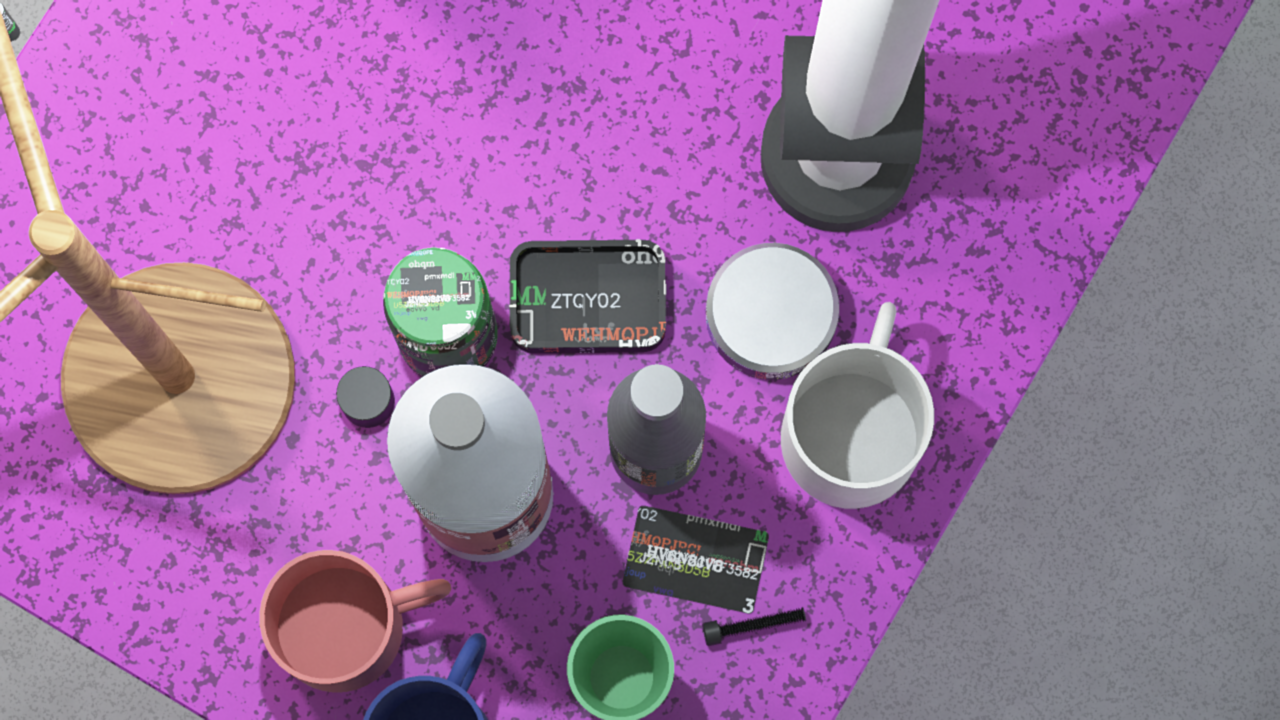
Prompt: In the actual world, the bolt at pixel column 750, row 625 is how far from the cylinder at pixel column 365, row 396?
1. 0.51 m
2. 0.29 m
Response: 2.

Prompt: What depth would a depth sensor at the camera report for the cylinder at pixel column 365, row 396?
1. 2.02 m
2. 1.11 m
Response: 1.

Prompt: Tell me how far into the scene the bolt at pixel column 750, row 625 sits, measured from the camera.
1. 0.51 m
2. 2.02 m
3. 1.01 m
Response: 2.

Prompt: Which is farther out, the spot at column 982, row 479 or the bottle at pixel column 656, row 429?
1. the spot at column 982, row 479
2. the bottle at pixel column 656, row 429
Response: 1.

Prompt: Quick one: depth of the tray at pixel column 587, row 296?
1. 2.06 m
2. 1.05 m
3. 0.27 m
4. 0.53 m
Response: 1.

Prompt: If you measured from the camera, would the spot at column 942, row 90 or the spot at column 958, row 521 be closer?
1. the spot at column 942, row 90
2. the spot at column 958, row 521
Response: 1.

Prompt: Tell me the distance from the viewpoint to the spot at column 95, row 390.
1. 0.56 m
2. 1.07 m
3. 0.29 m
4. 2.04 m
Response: 4.

